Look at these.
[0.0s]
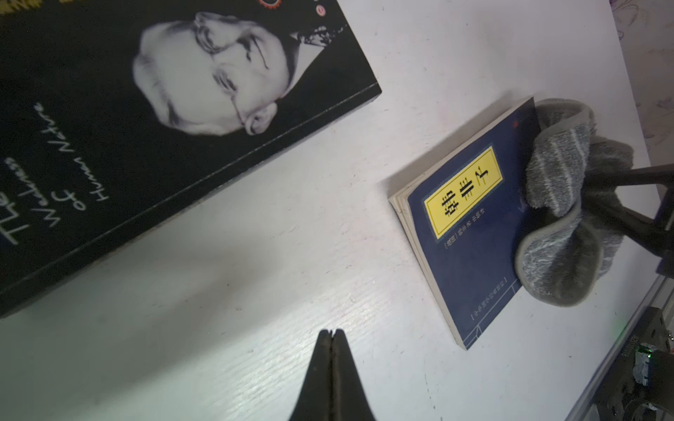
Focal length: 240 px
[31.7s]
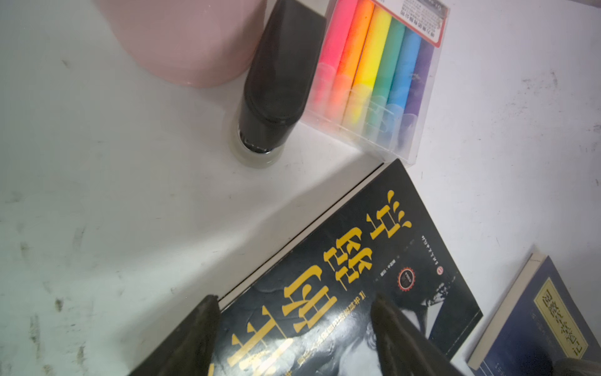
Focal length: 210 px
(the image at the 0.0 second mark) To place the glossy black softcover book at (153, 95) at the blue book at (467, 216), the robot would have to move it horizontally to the right in the image.
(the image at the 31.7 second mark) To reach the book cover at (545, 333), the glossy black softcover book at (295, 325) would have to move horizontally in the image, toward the right.
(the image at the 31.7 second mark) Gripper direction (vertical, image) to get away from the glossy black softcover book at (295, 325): up.
